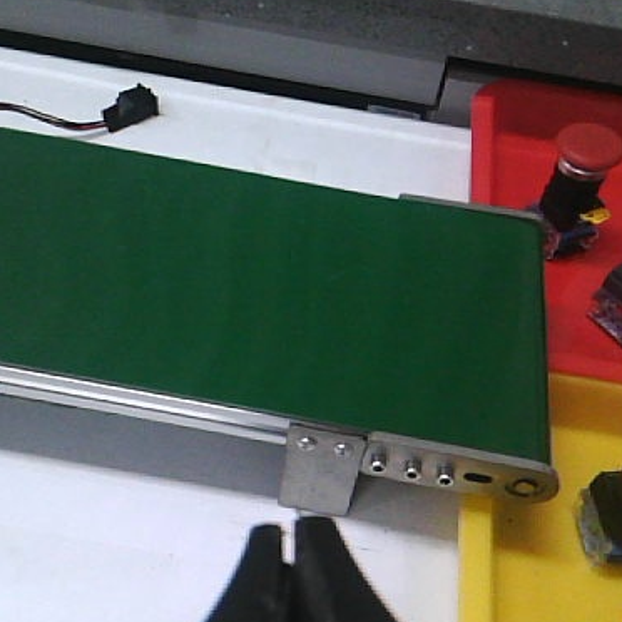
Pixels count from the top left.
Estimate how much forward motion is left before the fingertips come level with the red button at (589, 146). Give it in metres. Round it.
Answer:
0.38 m
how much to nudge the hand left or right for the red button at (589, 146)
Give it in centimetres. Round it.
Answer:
16 cm to the right
